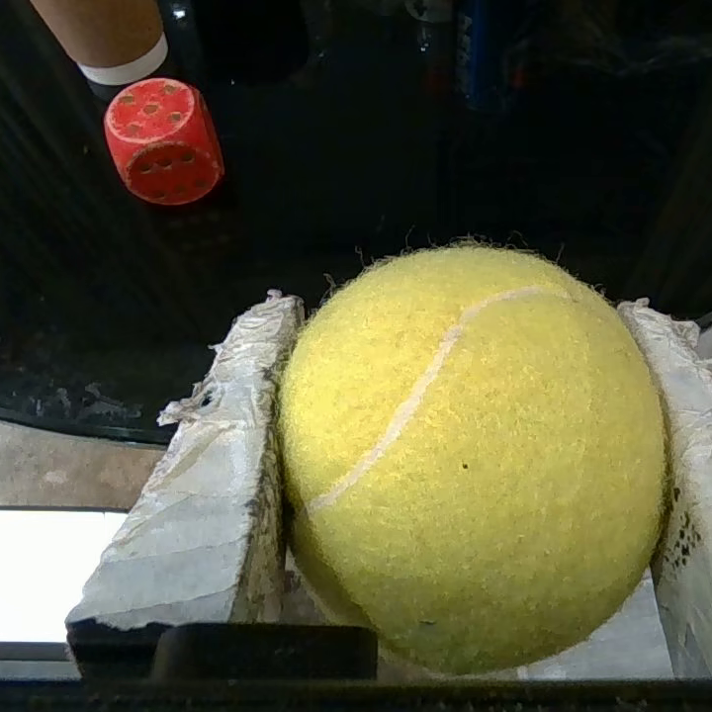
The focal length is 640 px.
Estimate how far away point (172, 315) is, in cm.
32.7
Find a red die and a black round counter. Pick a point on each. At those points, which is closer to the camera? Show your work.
Red die: at (163, 141), depth ≈ 31.8 cm
Black round counter: at (658, 198), depth ≈ 35.4 cm
Compare the depths: 31.8 < 35.4
Closer: red die
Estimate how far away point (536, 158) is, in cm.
36.8
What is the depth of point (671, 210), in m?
0.350
